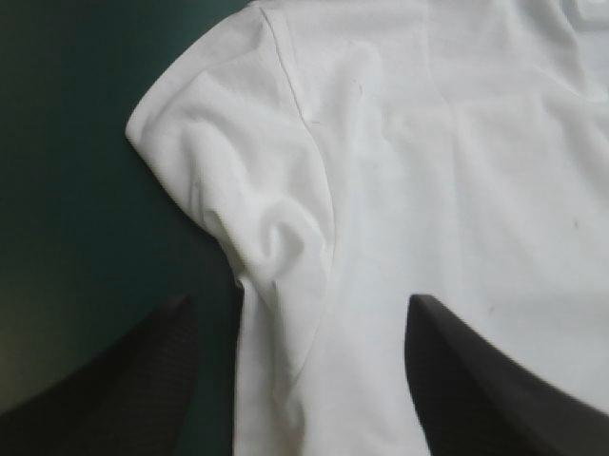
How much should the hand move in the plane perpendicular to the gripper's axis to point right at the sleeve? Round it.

left 4cm and up 2cm

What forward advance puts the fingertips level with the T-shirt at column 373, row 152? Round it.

15cm

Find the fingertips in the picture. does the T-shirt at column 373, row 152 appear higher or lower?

higher

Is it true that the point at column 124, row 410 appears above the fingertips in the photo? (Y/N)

N

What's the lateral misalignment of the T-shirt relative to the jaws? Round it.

right 4cm

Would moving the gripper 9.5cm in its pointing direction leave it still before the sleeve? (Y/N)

Y

